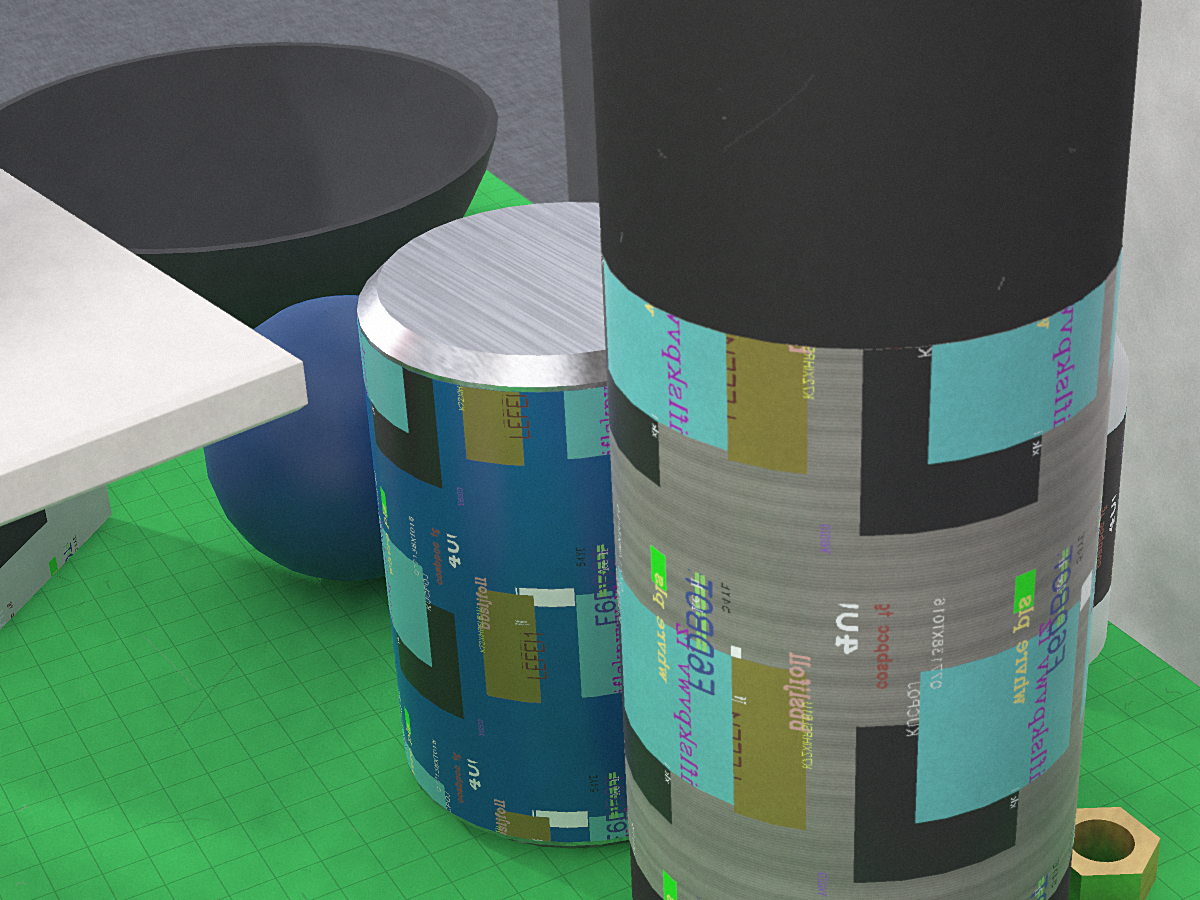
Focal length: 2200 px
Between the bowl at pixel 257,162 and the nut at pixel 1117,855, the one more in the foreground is the nut.
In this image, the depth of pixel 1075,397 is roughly 30.9 centimetres.
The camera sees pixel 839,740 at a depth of 32.4 centimetres.
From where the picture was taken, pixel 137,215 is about 68.4 centimetres away.
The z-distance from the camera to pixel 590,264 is 41.2 centimetres.
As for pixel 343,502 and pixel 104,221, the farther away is pixel 104,221.
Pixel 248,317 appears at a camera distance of 58.6 centimetres.
